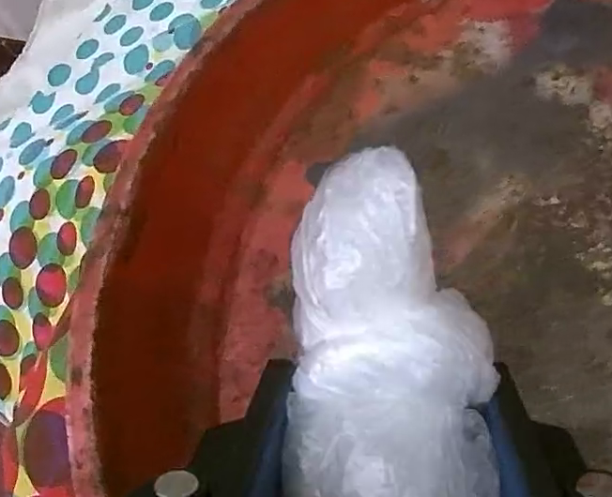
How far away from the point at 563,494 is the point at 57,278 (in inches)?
12.54

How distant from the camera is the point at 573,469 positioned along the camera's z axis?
7.8 centimetres

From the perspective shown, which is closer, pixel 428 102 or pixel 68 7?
pixel 428 102

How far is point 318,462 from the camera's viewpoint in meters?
0.096

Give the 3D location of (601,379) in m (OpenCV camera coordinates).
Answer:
(0.073, 0.034, 0.129)

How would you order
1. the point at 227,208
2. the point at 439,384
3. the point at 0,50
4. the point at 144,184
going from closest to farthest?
the point at 439,384 < the point at 144,184 < the point at 227,208 < the point at 0,50

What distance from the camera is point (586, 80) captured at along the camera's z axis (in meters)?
0.165

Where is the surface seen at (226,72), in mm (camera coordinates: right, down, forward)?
(-24, -52, 166)

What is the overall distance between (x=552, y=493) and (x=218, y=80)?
0.456 ft

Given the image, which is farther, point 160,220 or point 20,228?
point 20,228

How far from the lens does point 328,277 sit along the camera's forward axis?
0.112m

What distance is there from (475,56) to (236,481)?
0.155 m

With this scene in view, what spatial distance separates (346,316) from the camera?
11.0cm

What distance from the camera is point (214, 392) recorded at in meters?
0.155

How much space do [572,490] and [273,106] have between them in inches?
5.72

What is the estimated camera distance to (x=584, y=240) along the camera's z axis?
0.145m

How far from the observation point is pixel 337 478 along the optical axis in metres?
0.093

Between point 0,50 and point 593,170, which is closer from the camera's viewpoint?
point 593,170

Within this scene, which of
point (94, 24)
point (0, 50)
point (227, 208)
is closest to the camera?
point (227, 208)

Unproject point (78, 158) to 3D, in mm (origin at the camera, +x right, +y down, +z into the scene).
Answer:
(-145, -55, 343)

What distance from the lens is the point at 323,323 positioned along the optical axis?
11.1 cm

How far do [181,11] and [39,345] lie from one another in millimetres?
298

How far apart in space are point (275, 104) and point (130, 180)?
0.059 metres
